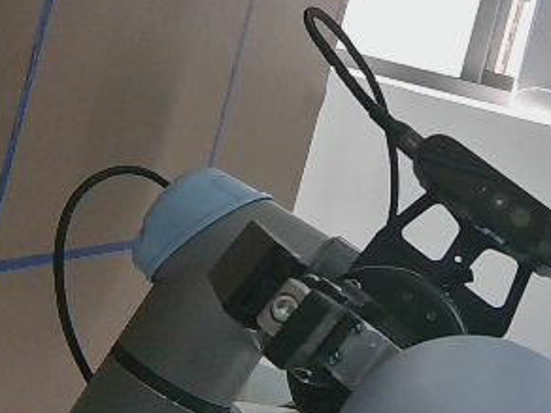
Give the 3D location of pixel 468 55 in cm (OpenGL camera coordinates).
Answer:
(61.8, 48.5, -274.6)

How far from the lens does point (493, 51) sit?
272.5 centimetres

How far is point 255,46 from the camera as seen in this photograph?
1133mm

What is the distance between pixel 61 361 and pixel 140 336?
454mm

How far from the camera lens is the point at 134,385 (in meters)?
0.485

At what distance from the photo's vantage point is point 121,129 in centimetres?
89.0

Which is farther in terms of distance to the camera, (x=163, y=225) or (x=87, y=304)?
(x=87, y=304)

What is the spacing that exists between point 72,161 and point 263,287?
56.9 cm

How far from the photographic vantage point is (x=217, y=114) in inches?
43.03

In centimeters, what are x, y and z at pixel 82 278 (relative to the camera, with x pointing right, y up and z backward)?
(-18.9, -7.0, -90.9)

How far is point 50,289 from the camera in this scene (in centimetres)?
85.9

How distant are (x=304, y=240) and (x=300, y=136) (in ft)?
3.031

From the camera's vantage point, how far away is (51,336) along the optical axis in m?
0.890

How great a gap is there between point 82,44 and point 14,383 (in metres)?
0.319

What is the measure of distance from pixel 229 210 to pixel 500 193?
178 mm

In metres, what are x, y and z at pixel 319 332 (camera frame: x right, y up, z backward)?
(0.015, -0.041, -0.286)

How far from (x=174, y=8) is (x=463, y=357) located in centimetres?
77.4

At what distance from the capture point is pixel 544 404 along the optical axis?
176mm

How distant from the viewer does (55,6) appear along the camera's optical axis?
2.413 feet
